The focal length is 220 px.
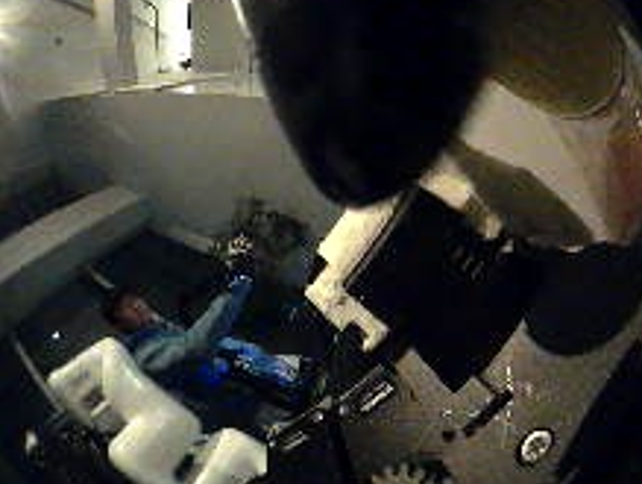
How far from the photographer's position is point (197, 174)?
2004 mm

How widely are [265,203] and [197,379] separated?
167.4 centimetres

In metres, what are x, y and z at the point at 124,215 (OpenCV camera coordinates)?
(-2.483, -0.261, 2.113)

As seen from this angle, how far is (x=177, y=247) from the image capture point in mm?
2575

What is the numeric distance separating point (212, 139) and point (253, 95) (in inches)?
22.96

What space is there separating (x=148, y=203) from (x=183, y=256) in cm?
91.5

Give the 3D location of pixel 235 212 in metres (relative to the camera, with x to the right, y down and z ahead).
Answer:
(-0.861, -0.289, 2.129)

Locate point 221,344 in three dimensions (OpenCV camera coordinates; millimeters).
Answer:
(-367, 414, 775)

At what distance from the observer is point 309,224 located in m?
2.15

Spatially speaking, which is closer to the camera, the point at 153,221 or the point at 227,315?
the point at 227,315

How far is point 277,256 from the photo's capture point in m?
2.38

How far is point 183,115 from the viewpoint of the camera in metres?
1.63

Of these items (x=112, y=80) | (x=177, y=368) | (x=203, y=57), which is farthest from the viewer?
(x=203, y=57)

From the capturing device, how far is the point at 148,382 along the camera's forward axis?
25.9 centimetres

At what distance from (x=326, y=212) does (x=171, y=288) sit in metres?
1.92

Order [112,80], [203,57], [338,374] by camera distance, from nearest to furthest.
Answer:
1. [338,374]
2. [112,80]
3. [203,57]

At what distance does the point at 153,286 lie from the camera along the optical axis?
2083 mm

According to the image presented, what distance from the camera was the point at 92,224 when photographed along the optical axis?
166.7 cm

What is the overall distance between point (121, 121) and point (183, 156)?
1084mm

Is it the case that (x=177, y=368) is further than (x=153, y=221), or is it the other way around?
(x=153, y=221)

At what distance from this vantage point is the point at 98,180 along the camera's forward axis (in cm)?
229.6

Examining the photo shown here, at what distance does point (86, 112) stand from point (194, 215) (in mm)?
2376

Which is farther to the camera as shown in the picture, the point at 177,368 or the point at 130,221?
the point at 130,221
